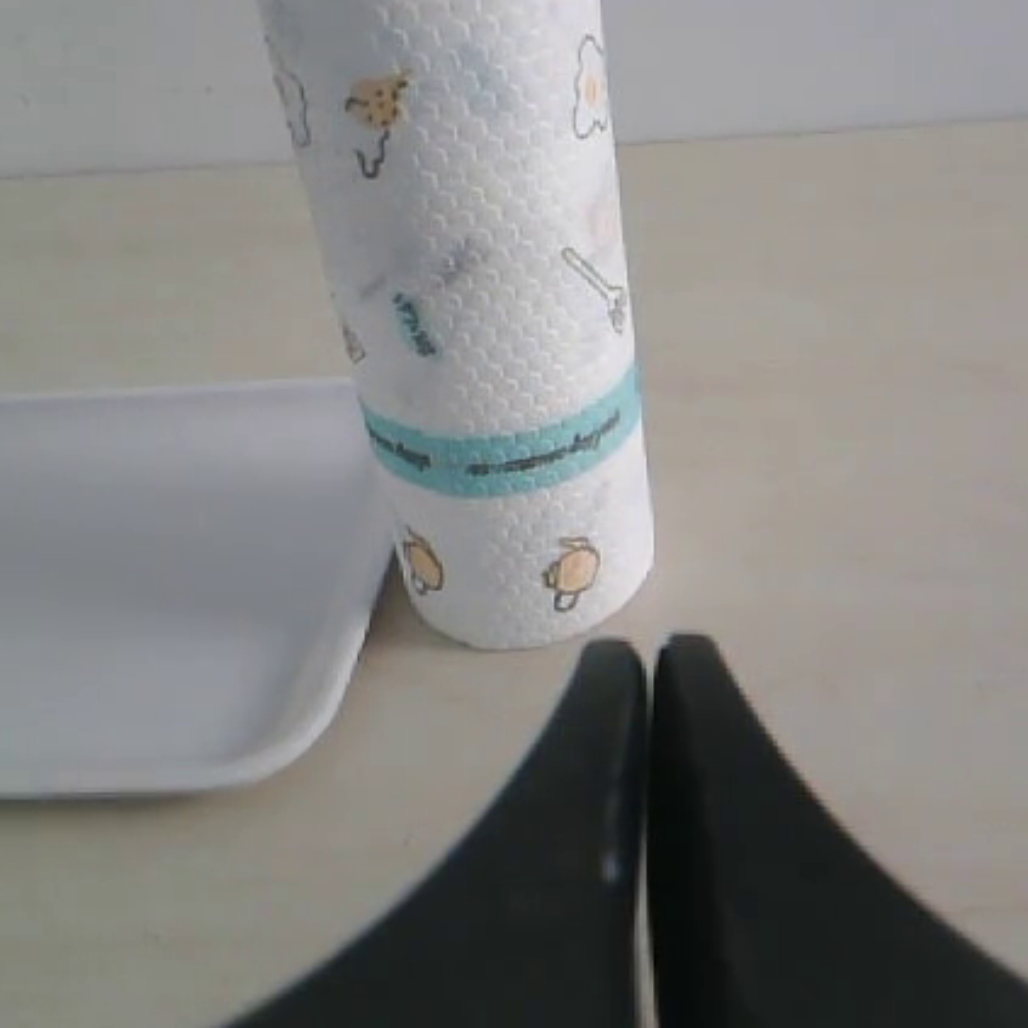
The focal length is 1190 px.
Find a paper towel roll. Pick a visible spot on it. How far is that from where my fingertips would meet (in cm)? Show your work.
Where the fingertips would meet: at (652, 724), depth ≈ 12.0 cm
Paper towel roll: at (431, 6), depth ≈ 25.8 cm
Forward = object depth - fingertip depth = 25.8 - 12.0 = 13.8 cm
Right of the fingertips ≈ -4.8 cm
Down from the fingertips ≈ -11.8 cm
Total distance = sqrt(forward^2 + right^2 + down^2) = sqrt(13.8^2 + (-4.8)^2 + (-11.8)^2) = 18.8 cm
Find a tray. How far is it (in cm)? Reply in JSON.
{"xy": [134, 577], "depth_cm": 40.6}
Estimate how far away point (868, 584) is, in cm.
37.1
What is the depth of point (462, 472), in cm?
32.7
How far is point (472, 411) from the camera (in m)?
0.317
